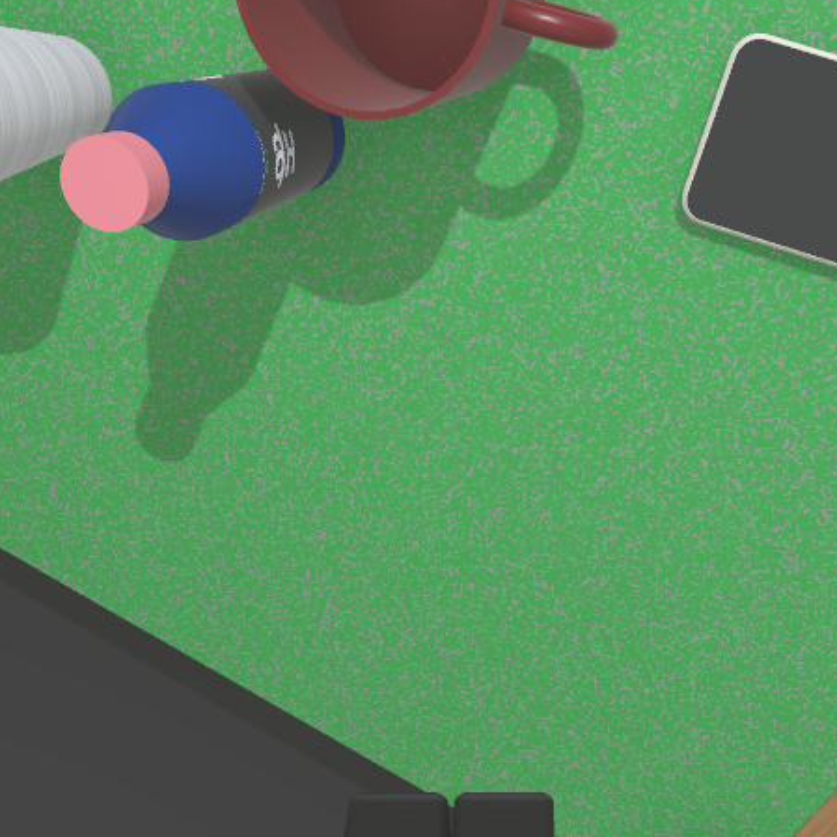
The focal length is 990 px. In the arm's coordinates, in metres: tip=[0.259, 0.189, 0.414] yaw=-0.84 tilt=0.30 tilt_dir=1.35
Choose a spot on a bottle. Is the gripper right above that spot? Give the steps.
Bottle: pixel (202, 155)
Spot straight below the gripper: (641, 225)
Offset right in the image ≈ -0.140 m
Offset up in the image ≈ 0.043 m
Image right, in the arm's axes = (cos(yaw), sin(yaw)) = (cos(-0.84), sin(-0.84)) = (0.667, -0.745)
Image up, in the arm's axes = (-sin(yaw), cos(yaw)) = (0.745, 0.667)
Move = offset right × image right + offset up × image up = -0.140 × (0.667, -0.745) + 0.043 × (0.745, 0.667) = (-0.061, 0.133) m
Goal = tip + move = (0.259, 0.189) + (-0.061, 0.133) = (0.198, 0.322) m
Length of the move = √((-0.061)² + 0.133²) = 0.146 m
Lined up (within 0.02 m)? 0.146 ≥ 0.02, so no
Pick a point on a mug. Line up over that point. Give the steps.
Mug: pixel (399, 19)
Spot straight below the gripper: (641, 225)
Offset right in the image ≈ -0.102 m
Offset up in the image ≈ 0.085 m
Image right, in the arm's axes = (cos(yaw), sin(yaw)) = (cos(-0.84), sin(-0.84)) = (0.667, -0.745)
Image up, in the arm's axes = (-sin(yaw), cos(yaw)) = (0.745, 0.667)
Move = offset right × image right + offset up × image up = -0.102 × (0.667, -0.745) + 0.085 × (0.745, 0.667) = (-0.005, 0.133) m
Goal = tip + move = (0.259, 0.189) + (-0.005, 0.133) = (0.254, 0.322) m
Length of the move = √((-0.005)² + 0.133²) = 0.133 m
Lined up already (within 0.02 m)? 0.133 ≥ 0.02, so no
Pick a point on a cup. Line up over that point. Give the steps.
Cup: pixel (21, 96)
Spot straight below the gripper: (641, 225)
Offset right in the image ≈ -0.234 m
Offset up in the image ≈ 0.059 m
Image right, in the arm's axes = (cos(yaw), sin(yaw)) = (cos(-0.84), sin(-0.84)) = (0.667, -0.745)
Image up, in the arm's axes = (-sin(yaw), cos(yaw)) = (0.745, 0.667)
Move = offset right × image right + offset up × image up = -0.234 × (0.667, -0.745) + 0.059 × (0.745, 0.667) = (-0.112, 0.214) m
Goal = tip + move = (0.259, 0.189) + (-0.112, 0.214) = (0.147, 0.403) m
Length of the move = √((-0.112)² + 0.214²) = 0.242 m
Lined up already (within 0.02 m)? 0.242 ≥ 0.02, so no
